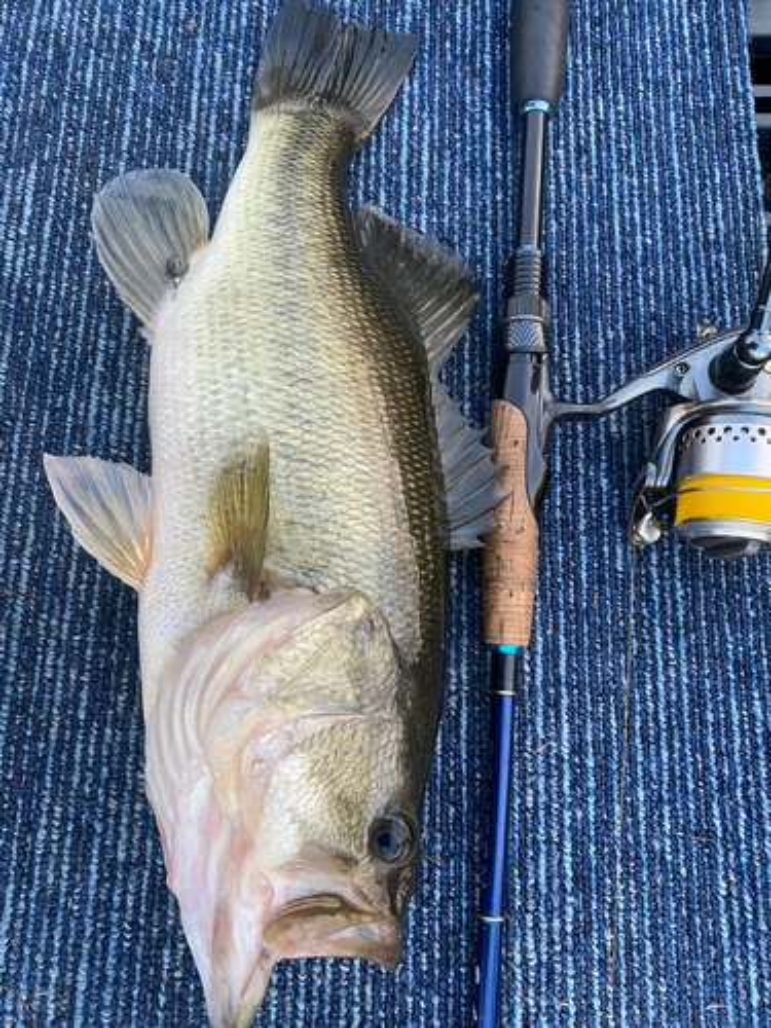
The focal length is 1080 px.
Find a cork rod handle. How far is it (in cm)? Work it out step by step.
Pixel: (510, 537)
Edge pixels: (508, 644), (510, 404)
Apparent size = sqrt((510 - 508)^2 + (644 - 404)^2) = 240 px
Real size ≈ 11.0 cm
Depth = focal length * real size / apparent size = 1080 * 11.0 / 240 = 49.5 cm
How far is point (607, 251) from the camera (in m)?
0.59
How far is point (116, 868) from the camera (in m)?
0.49
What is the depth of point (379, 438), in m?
0.45
